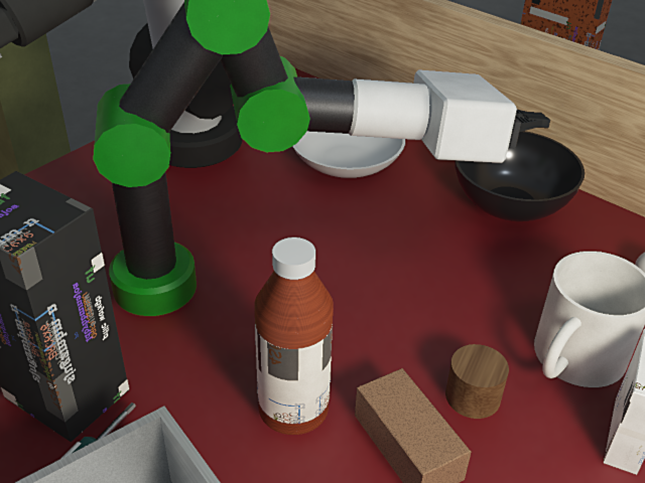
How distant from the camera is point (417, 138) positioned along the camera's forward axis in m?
0.697

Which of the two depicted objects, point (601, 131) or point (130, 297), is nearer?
point (130, 297)

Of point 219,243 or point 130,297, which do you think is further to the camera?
point 219,243

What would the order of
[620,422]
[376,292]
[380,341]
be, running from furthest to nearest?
[376,292], [380,341], [620,422]

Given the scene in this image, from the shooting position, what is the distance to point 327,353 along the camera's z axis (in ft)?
1.974

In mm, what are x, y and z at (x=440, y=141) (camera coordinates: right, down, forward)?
(99, -83, 660)

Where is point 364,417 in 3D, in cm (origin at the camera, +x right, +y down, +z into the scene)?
(3.4, 14.2, 63.9)

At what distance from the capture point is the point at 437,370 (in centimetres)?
69.8

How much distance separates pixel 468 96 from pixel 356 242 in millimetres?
226

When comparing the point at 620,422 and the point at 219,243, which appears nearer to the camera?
the point at 620,422

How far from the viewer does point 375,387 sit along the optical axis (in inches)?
24.93

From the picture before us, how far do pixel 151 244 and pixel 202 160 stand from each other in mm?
239

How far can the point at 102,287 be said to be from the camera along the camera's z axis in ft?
1.935

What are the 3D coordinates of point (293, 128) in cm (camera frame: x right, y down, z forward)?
(-2.4, -9.5, 66.2)

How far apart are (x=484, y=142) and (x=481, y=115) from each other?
24mm

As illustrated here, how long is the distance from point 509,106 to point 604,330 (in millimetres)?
199

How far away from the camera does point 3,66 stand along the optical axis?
150.9cm

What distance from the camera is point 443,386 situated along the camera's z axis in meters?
0.684

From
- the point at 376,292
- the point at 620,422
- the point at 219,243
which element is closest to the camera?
the point at 620,422

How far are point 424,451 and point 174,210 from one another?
41.2cm

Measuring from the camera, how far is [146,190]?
667mm

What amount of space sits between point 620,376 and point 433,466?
21.8 centimetres

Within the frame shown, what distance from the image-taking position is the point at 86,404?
628mm
